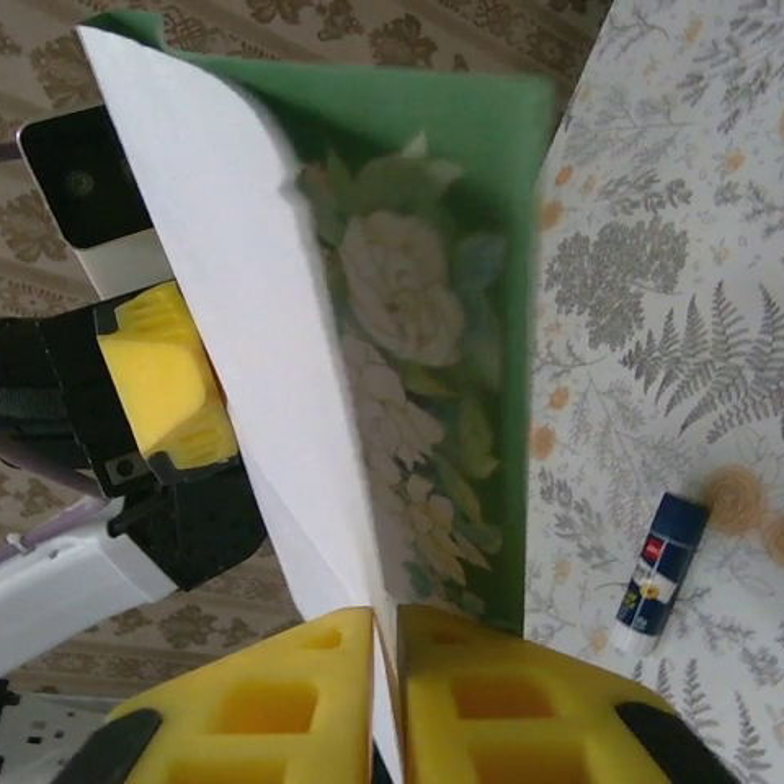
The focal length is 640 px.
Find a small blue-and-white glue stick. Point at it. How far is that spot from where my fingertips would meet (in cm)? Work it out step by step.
Where the fingertips would meet: pixel (385, 634), depth ≈ 9.3 cm
Small blue-and-white glue stick: pixel (675, 534), depth ≈ 36.5 cm
Forward = object depth − fingertip depth = 36.5 − 9.3 = 27.2 cm
Right of the fingertips ≈ 17.0 cm
Down from the fingertips ≈ 4.7 cm
Distance = √(forward² + right² + down²) = √(27.2² + 17.0² + 4.7²) = 32.4 cm
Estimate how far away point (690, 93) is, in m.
0.475
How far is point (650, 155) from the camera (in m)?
0.496
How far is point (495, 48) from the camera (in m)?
0.654
